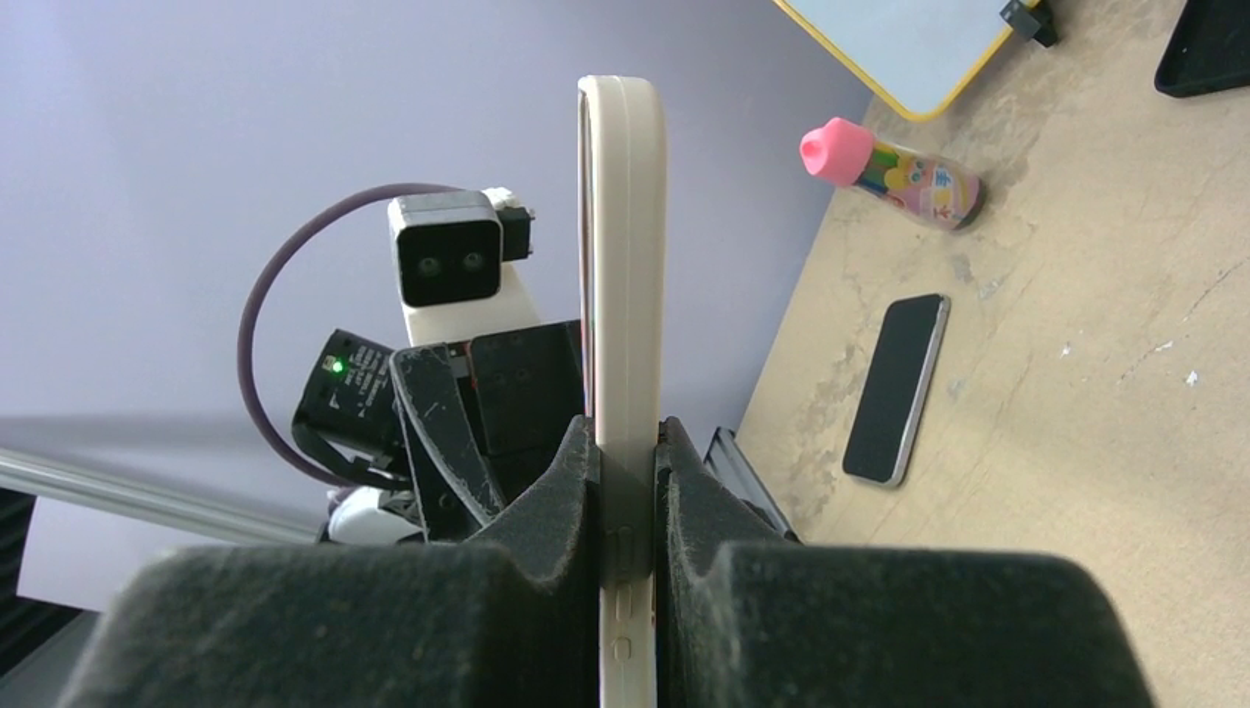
What does the pink-capped bottle measure across?
Answer: roughly 3.5 cm
What is the true length of the pink-capped bottle, not its size in pixels?
Answer: roughly 13.5 cm
Please tell me whether the pink-capped bottle or the black phone case seen at (1205, 67) is farther from the camera.
Answer: the pink-capped bottle
